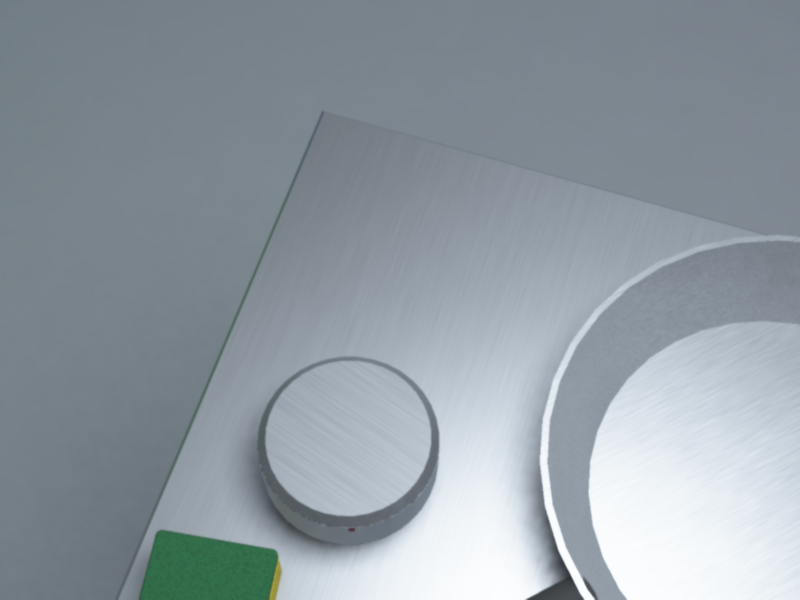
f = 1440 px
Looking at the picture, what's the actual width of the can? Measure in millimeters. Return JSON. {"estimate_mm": 83}
